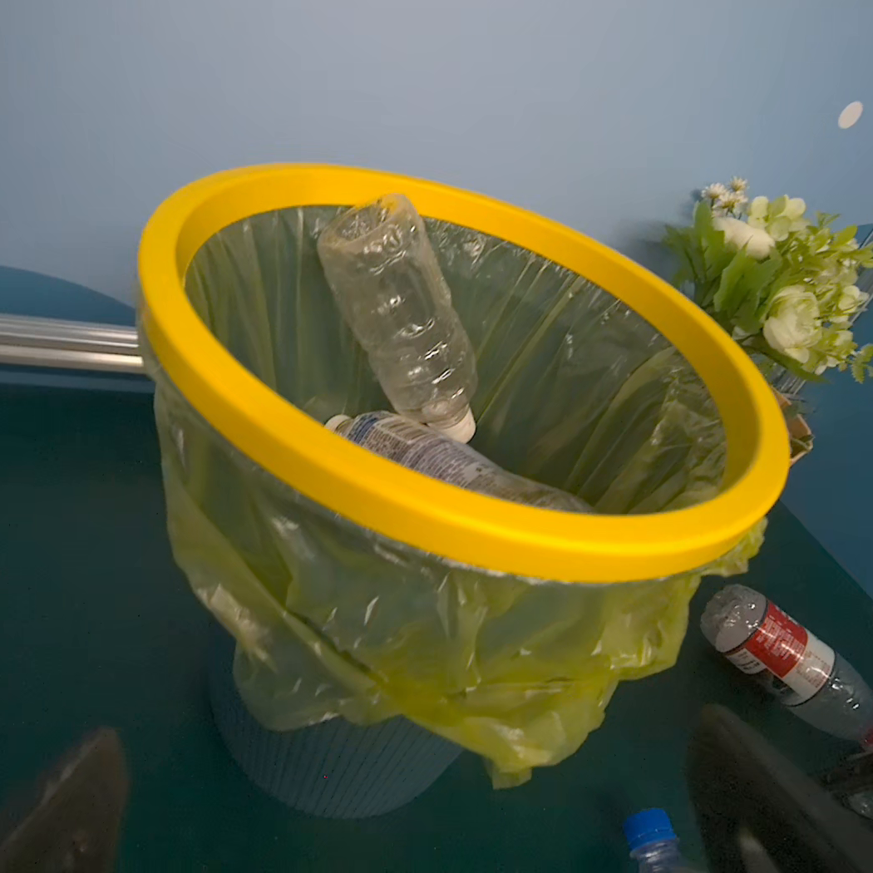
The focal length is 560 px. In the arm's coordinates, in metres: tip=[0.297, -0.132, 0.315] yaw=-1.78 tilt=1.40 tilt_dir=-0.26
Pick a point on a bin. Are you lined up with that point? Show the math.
Bin: pixel (387, 505)
Spot straight below the gripper: below the image
Gap right in the image ≈ 0.001 m
Gap up in the image ≈ 0.059 m
Image right, in the arm's axes = (cos(yaw), sin(yaw)) = (cos(-1.78), sin(-1.78)) = (-0.208, -0.978)
Image up, in the arm's axes = (-sin(yaw), cos(yaw)) = (0.978, -0.208)
Move = gap right * image right + gap up * image up = 0.001 * (-0.208, -0.978) + 0.059 * (0.978, -0.208) = (0.057, -0.013) m
New position = tip + move = (0.297, -0.132) + (0.057, -0.013) = (0.354, -0.145) m
Length of the move = sqrt(0.057^2 + (-0.013)^2) = 0.058 m
Lined up (within 0.02 m)? 0.058 >= 0.02, so no
